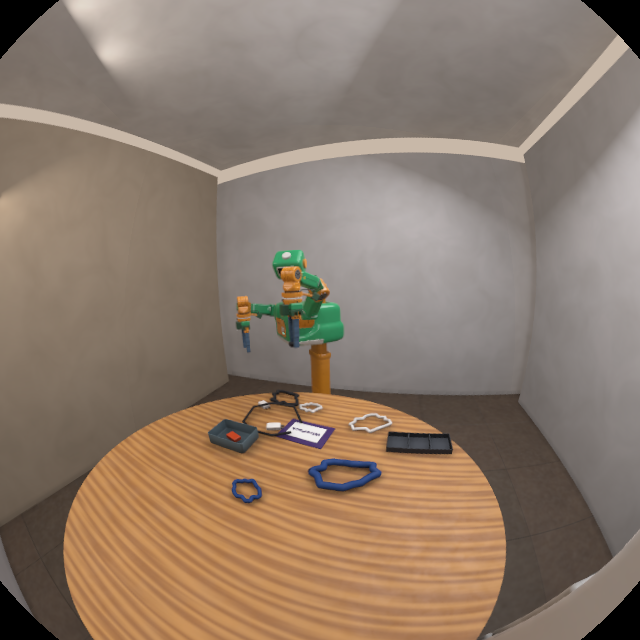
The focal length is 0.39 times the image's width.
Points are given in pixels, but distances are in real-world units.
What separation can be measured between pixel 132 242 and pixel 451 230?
2.875 meters

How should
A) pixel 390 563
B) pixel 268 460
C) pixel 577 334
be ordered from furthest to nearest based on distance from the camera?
1. pixel 577 334
2. pixel 268 460
3. pixel 390 563

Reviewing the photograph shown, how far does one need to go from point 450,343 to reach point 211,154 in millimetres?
3355

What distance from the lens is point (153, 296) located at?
1.860 metres

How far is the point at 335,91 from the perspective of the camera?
1.369 m

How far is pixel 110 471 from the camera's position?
0.492m

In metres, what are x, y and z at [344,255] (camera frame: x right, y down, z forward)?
(0.246, -0.649, 2.439)

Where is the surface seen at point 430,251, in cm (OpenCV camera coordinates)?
(106.5, -66.0, 217.7)

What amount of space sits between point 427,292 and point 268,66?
2358 mm

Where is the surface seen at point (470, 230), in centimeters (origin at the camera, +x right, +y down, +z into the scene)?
(146.5, -87.1, 200.9)

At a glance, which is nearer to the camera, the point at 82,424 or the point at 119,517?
the point at 119,517

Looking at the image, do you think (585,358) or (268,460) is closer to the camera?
(268,460)

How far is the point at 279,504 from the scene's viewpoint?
1.661 feet

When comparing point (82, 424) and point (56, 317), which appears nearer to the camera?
point (56, 317)

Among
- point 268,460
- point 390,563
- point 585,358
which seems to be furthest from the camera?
point 585,358

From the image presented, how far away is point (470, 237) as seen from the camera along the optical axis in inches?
79.65

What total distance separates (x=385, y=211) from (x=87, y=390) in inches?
118.50

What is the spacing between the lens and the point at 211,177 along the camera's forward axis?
94.20 inches

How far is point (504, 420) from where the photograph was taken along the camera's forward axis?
171.3 centimetres

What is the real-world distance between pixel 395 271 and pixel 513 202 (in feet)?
4.987

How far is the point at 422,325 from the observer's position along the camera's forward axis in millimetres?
2331

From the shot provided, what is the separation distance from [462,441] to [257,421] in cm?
163.5

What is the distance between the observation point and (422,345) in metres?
2.365
